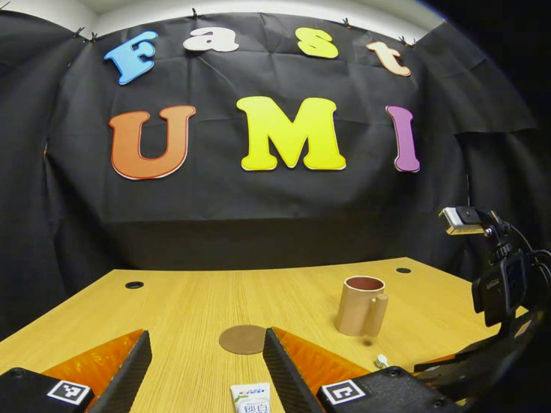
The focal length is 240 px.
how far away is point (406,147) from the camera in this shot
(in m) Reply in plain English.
In camera coordinates, point (406,147) has a depth of 0.794 m.
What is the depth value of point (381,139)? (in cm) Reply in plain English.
The camera is separated from point (381,139) by 79.5 cm.
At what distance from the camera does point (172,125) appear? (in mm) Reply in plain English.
From the lens, point (172,125) is about 677 mm away.
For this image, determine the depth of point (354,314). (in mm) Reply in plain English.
Seen from the camera, point (354,314) lies at a depth of 333 mm.
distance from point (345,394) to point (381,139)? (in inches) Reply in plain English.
The estimated distance from point (381,139) to point (345,394) is 35.2 in.
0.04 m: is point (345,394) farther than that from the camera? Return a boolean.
True
